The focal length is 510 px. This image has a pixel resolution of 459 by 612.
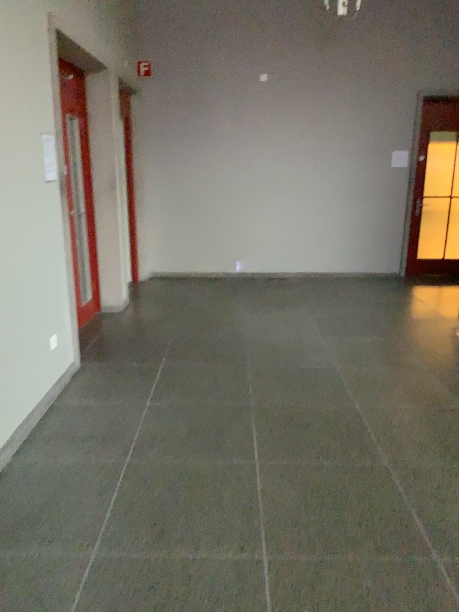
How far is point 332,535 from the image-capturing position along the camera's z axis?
7.07 ft

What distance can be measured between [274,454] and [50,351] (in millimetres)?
1626

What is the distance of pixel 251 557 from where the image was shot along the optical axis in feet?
6.64

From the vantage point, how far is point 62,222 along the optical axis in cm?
365

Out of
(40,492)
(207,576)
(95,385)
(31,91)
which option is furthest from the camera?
(95,385)

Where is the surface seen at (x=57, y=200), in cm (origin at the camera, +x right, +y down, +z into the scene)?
(-119, -69, 353)

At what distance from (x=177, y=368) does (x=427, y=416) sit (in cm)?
183

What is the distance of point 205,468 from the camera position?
8.58ft

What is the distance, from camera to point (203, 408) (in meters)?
3.29

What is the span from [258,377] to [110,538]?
1.85 meters

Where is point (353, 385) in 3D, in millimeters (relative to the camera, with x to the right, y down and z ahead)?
(909, 621, 3670)

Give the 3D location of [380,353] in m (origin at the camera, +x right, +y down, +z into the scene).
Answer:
(1.29, 0.46, 4.31)

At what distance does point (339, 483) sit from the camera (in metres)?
2.51

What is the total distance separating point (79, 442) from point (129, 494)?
0.60 m

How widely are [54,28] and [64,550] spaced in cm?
325

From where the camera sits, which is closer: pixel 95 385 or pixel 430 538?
pixel 430 538

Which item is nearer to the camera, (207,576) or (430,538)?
(207,576)

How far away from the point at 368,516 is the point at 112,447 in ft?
4.56

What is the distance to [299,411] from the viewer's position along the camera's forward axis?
3264mm

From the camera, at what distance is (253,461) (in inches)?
106

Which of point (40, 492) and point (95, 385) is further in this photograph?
point (95, 385)

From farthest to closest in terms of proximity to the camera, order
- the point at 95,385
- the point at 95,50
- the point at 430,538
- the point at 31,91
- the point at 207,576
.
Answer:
the point at 95,50, the point at 95,385, the point at 31,91, the point at 430,538, the point at 207,576

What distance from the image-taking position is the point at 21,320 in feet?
9.60
